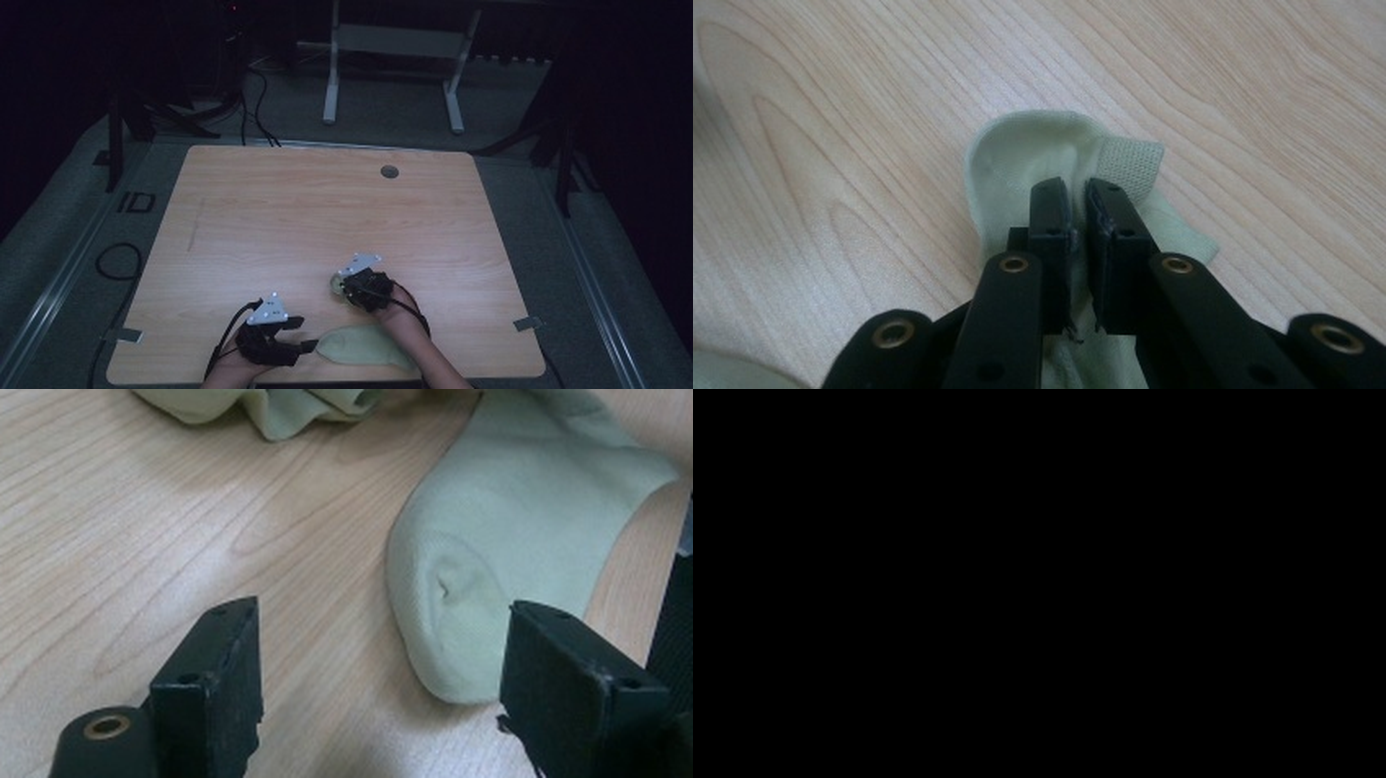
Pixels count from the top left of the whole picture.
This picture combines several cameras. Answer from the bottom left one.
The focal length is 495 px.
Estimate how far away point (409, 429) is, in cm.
19.9
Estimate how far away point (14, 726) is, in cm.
10.6
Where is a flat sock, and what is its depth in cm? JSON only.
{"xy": [521, 528], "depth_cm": 17.8}
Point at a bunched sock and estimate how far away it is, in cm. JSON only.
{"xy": [313, 392], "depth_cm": 17.7}
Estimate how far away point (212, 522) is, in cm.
14.8
